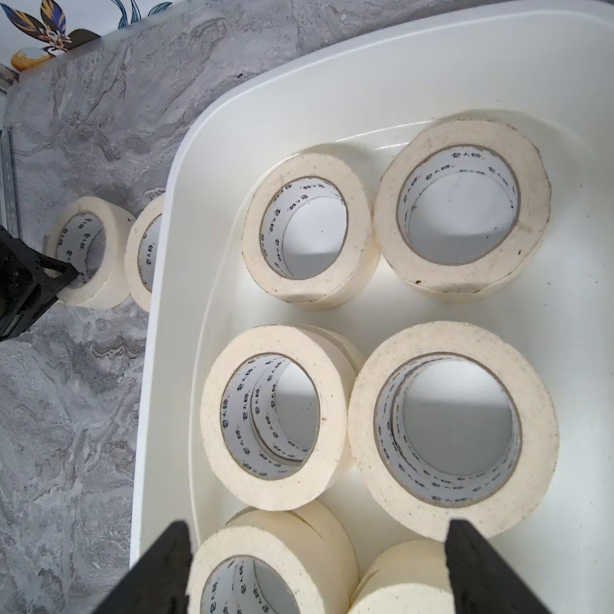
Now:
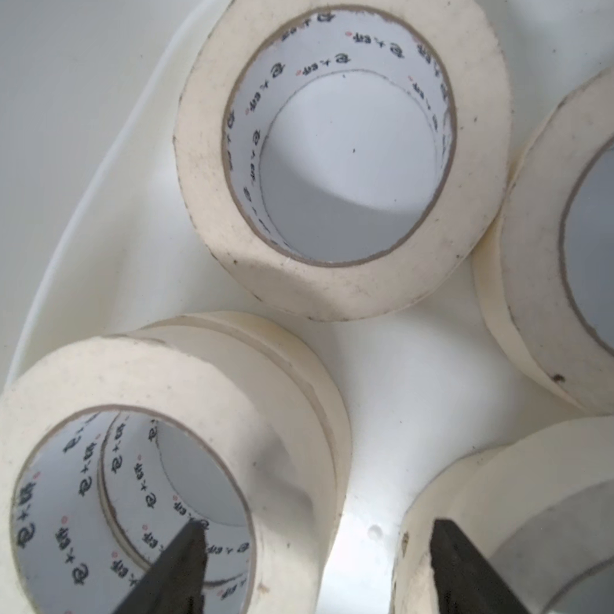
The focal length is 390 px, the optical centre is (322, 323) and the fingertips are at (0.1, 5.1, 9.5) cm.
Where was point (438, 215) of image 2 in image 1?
[349, 238]
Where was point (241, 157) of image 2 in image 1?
[271, 251]
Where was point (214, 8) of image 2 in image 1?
[248, 201]
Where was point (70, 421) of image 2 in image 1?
[242, 365]
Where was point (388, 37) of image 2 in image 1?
[315, 183]
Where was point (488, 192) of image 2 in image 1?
[365, 221]
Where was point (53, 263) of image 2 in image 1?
[204, 322]
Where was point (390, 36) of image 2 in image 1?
[315, 182]
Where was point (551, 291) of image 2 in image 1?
[402, 248]
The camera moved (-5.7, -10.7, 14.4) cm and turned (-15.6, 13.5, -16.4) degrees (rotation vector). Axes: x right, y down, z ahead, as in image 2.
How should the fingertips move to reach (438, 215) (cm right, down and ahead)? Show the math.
Match in image 1: (349, 238)
Lens distortion: small
With the camera's turn undone = (349, 238) rotated by (15.6, -13.5, 16.4) degrees = (297, 116)
Parallax in x = 297 - 438 = -141 px
Pixels from centre = 297 - 322 = -25 px
Depth = (focal length · move right - pixels from centre · move ahead) / parallax = (390 · (-5.7) - (-25) · 14.4) / (-141) = (-2223 - (-360)) / (-141) = -1863 / (-141) = 13.2 cm
Right of the camera ≈ 4.0 cm
Down from the camera ≈ -3.4 cm
From the fingertips = (right, down, depth) - fingertips = (4.0, -3.4, 13.2) - (0.1, 5.1, 9.5) = (3.9, -8.5, 3.7) cm
Would closing now pinch that exact spot? no
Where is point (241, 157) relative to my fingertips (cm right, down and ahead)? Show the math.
Match in image 1: (271, 251)
Lens distortion: small
With the camera's turn undone = (271, 251) rotated by (15.6, -13.5, 16.4) degrees = (207, 97)
Parallax in y = 97 - 157 = -60 px
Pixels from centre = 97 - 323 = -226 px
Depth = (focal length · move down - pixels from centre · move ahead) / parallax = (390 · (-10.7) - (-226) · 14.4) / (-60) = (-4173 - (-3254.4)) / (-60) = -918.6 / (-60) = 15.3 cm
Right of the camera ≈ -3.2 cm
Down from the camera ≈ -6.1 cm
From the fingertips = (right, down, depth) - fingertips = (-3.2, -6.1, 15.3) - (0.1, 5.1, 9.5) = (-3.3, -11.2, 5.8) cm
Would closing now pinch that exact spot? no
